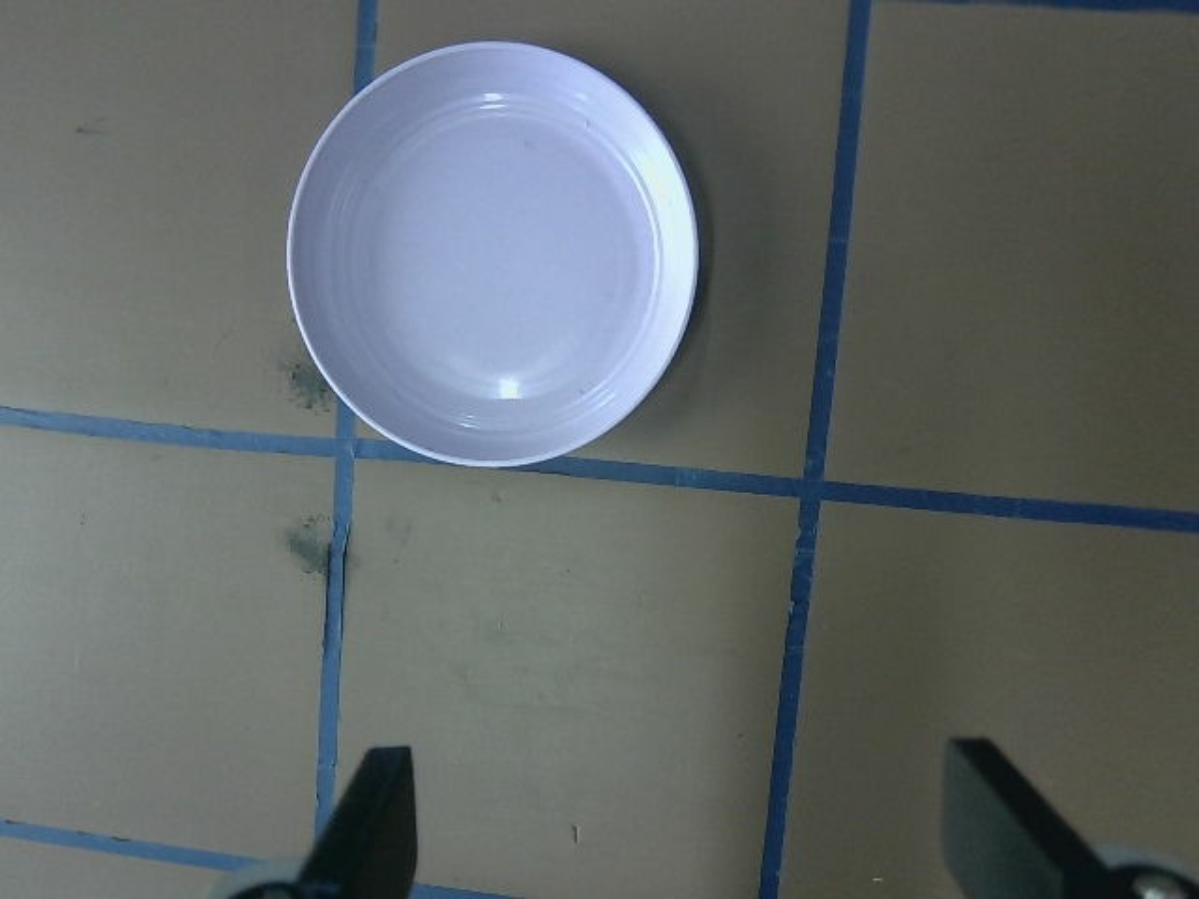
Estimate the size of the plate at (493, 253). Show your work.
True span ≈ 19.7 cm
Opposite edges: (492, 44), (492, 465)
Apparent span = 465 − 44 = 421 px
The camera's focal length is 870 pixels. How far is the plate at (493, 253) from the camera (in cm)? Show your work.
Depth = focal length × true span ÷ apparent span = 870 × 19.7 ÷ 421 = 40.7 cm
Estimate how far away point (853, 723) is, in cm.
43.4
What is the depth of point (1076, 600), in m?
0.42
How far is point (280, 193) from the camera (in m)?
0.44
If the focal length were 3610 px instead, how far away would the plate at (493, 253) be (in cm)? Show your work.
Depth = focal length × true span ÷ apparent span = 3610 × 19.7 ÷ 421 = 168.9 cm
